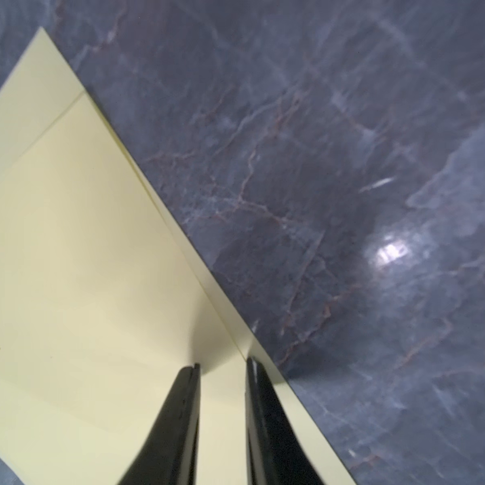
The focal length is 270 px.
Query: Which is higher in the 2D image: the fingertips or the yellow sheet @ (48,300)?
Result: The yellow sheet @ (48,300).
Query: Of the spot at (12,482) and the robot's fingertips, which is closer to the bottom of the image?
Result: The spot at (12,482).
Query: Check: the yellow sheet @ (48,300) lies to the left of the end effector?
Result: Yep.
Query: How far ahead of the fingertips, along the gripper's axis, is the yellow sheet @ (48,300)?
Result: Roughly 2.4 cm.
